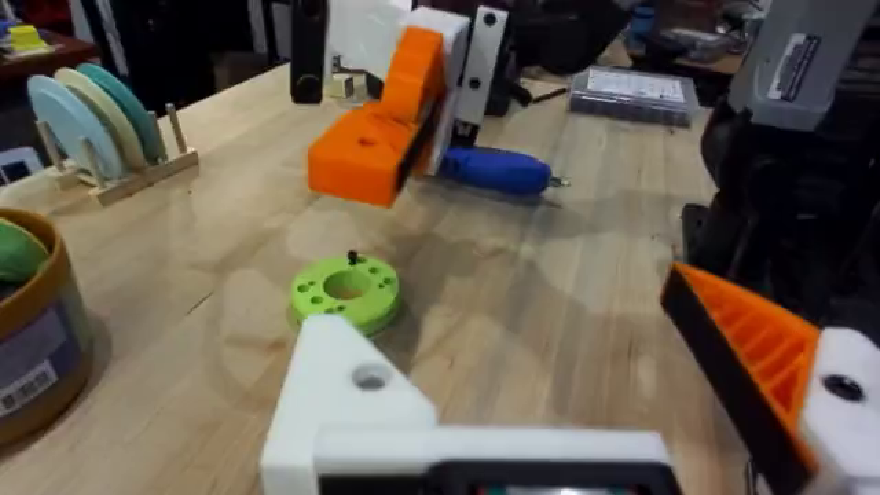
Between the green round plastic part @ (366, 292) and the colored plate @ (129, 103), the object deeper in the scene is the colored plate.
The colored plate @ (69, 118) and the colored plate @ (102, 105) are 3.2 centimetres apart.
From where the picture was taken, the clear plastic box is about 81.0 centimetres away.
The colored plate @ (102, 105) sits 48.8 centimetres from the camera.
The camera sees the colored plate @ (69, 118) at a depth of 48.0 centimetres.
